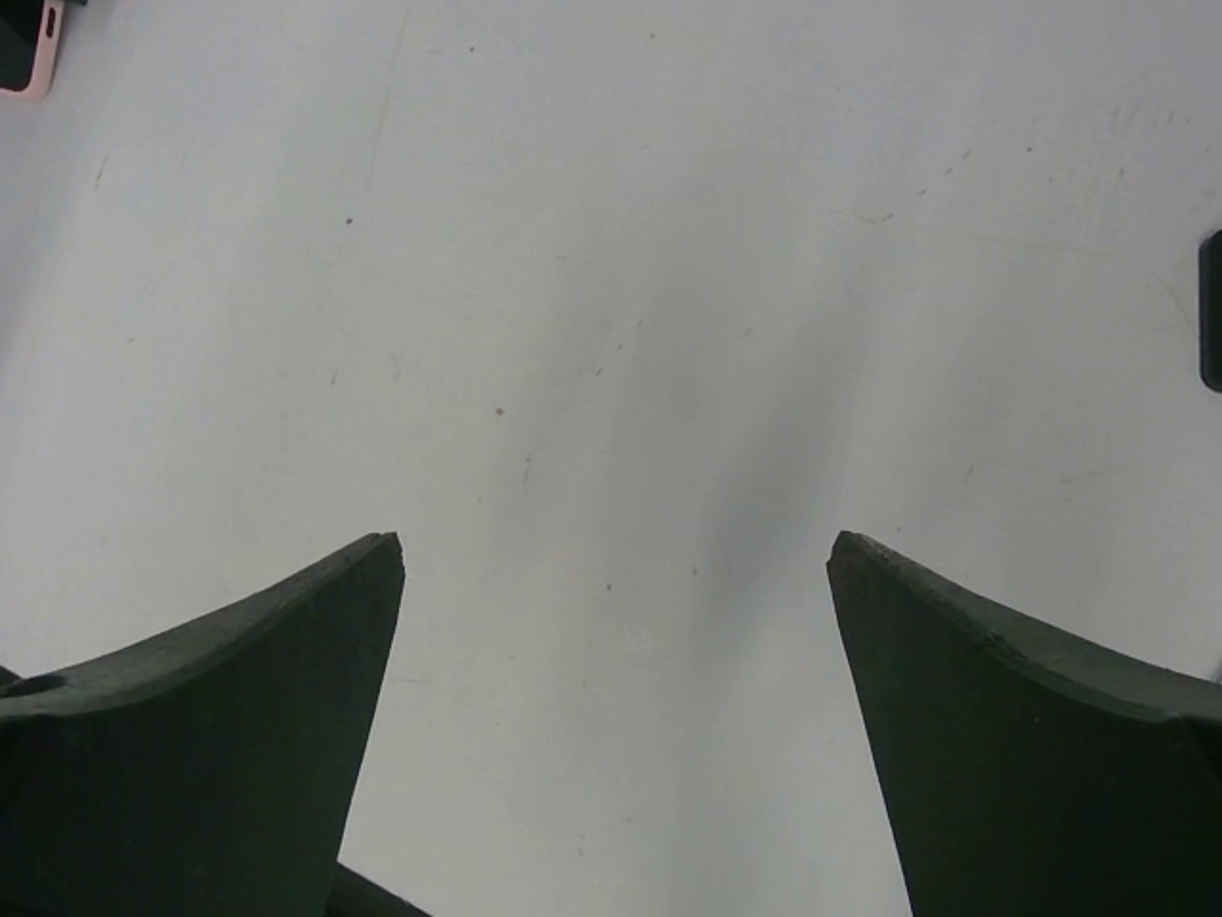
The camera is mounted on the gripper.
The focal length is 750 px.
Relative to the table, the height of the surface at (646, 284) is 0.0 cm.
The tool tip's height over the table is 21.1 cm.
